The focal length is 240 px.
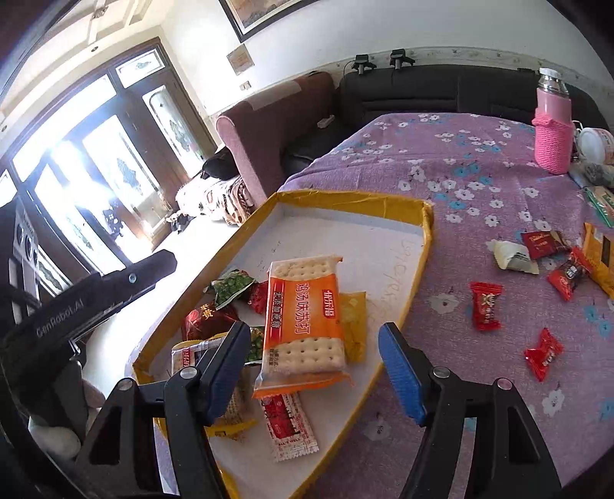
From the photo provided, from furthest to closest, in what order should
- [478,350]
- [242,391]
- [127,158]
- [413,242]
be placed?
[127,158], [413,242], [242,391], [478,350]

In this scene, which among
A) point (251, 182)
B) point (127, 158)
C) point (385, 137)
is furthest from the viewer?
point (127, 158)

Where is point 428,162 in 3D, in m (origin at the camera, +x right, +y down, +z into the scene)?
(0.173, -0.153, 0.302)

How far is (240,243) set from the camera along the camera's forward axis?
1.013 feet

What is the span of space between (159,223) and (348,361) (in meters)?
3.25

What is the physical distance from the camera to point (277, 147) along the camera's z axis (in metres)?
1.32

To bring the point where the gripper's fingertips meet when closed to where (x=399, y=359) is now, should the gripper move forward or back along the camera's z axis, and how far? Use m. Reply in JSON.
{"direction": "back", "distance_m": 0.043}

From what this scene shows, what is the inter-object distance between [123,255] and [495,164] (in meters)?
2.89

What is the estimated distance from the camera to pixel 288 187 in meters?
0.41

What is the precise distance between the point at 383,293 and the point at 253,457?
191mm

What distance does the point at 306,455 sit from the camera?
136 millimetres

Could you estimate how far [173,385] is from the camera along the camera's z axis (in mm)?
63

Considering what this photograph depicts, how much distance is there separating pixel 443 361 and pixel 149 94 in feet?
11.80

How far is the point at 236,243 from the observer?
305 mm

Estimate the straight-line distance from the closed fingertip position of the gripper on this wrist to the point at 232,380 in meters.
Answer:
0.06

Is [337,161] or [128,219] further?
[128,219]

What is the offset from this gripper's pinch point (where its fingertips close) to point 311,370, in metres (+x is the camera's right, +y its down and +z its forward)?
(-0.002, 0.031, 0.010)

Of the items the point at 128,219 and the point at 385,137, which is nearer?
the point at 385,137

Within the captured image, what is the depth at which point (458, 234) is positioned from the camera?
0.753 ft

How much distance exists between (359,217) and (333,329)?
0.561 ft

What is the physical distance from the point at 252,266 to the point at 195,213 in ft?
7.85

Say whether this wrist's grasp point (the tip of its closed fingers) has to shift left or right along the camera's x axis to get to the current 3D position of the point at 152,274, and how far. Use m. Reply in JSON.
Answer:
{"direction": "left", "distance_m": 0.102}

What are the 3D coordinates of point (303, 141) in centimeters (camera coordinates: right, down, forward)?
(-6.1, -77.1, 134.1)

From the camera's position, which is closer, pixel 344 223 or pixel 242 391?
pixel 242 391

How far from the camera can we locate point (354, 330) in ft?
0.60

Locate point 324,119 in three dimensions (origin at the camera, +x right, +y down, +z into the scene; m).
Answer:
(0.079, -1.033, 1.460)

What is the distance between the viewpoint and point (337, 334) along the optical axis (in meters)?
0.15
